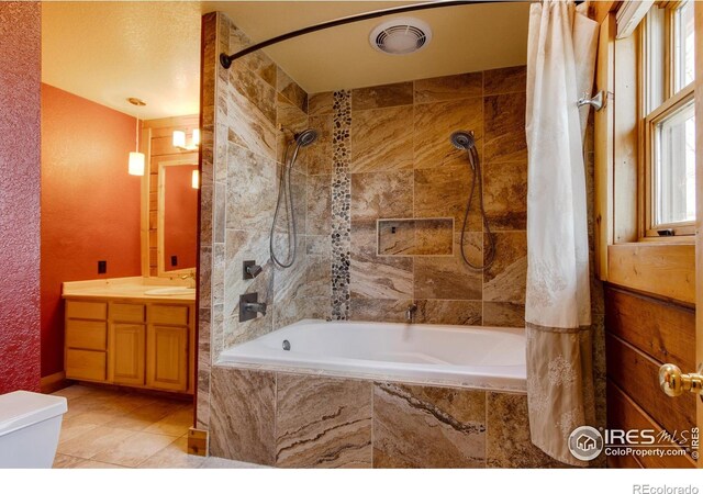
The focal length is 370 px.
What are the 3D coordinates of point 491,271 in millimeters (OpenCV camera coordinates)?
(952, 168, 2523)

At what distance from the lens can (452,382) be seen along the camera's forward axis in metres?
1.62

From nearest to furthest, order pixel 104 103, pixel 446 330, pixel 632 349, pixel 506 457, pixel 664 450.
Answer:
pixel 664 450 → pixel 632 349 → pixel 506 457 → pixel 446 330 → pixel 104 103

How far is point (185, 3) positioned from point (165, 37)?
377mm

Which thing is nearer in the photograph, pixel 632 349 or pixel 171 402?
pixel 632 349

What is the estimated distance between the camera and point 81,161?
3010 millimetres

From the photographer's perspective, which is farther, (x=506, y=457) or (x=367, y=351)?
(x=367, y=351)

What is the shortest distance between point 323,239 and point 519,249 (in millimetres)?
1403

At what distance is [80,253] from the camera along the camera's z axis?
9.95 ft

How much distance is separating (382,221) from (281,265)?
81 cm

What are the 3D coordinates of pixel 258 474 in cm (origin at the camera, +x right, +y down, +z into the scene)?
(-19, 46, 75)

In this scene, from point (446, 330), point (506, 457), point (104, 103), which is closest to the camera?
point (506, 457)

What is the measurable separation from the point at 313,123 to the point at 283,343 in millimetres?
1721

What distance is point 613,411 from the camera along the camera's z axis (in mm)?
1444

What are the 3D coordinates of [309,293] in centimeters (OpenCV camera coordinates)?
(-33, 37, 292)

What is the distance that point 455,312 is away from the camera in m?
2.60

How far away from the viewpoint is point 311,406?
69.9 inches

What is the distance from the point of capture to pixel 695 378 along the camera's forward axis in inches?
23.6

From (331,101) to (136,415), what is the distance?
2649 millimetres

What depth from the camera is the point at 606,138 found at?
1400 mm

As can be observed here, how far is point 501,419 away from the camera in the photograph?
1.55 meters

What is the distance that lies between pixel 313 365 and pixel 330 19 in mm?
1854
